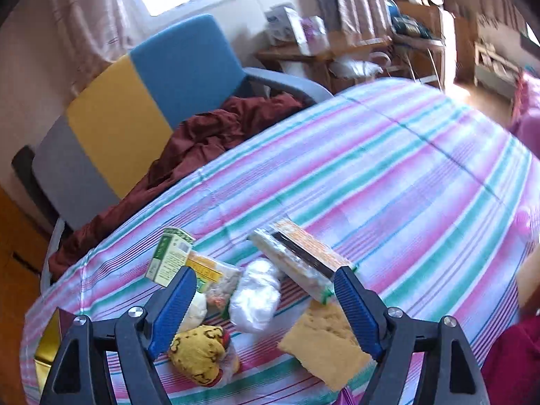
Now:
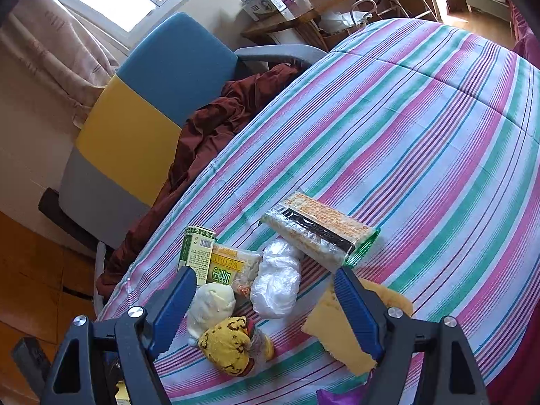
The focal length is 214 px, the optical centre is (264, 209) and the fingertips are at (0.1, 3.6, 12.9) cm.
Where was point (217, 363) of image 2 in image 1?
[186, 369]
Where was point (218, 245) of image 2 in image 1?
[195, 252]
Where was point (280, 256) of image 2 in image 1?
[264, 274]
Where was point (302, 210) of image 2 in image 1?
[290, 235]
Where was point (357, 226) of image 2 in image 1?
[339, 259]
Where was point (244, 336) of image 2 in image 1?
[219, 346]
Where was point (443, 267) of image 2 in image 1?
[411, 305]
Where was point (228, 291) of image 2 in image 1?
[202, 299]
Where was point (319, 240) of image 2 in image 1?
[305, 265]
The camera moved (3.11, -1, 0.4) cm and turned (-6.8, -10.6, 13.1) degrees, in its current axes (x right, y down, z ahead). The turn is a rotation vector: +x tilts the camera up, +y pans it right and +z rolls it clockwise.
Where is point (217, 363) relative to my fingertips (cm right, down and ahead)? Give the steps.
In image 1: (186, 369)
Lens distortion: large, but it has little effect on this depth
Without the rotation = (186, 369) rotated by (6.8, 10.6, -13.1) degrees = (263, 336)
Shift in x = 263 − 217 = 46 px
Pixels from centre = 263 − 264 = -1 px
Depth = (focal length × move right − pixels from centre × move ahead) / shift = (214 × 3.11 − (-1) × 0.4) / 46 = (665.54 − (-0.4)) / 46 = 665.94 / 46 = 14.5 cm
Right of the camera ≈ -4.1 cm
Down from the camera ≈ 13.2 cm
From the fingertips = (right, down, depth) − fingertips = (-4.1, 13.2, 14.5) − (0.1, 3.6, 12.9) = (-4.2, 9.6, 1.6) cm
Between the fingers? no
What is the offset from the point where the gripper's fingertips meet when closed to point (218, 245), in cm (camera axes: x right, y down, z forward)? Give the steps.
In image 1: (195, 252)
Lens distortion: small
Without the rotation = (195, 252) rotated by (6.8, 10.6, -13.1) degrees = (245, 234)
Shift in x = 245 − 218 = 27 px
Pixels from centre = 245 − 264 = -19 px
Depth = (focal length × move right − pixels from centre × move ahead) / shift = (214 × 3.11 − (-19) × 0.4) / 27 = (665.54 − (-7.6)) / 27 = 673.14 / 27 = 24.9 cm
Right of the camera ≈ -5.5 cm
Down from the camera ≈ 4.4 cm
From the fingertips = (right, down, depth) − fingertips = (-5.5, 4.4, 24.9) − (0.1, 3.6, 12.9) = (-5.6, 0.8, 12.0) cm
Between the fingers? no
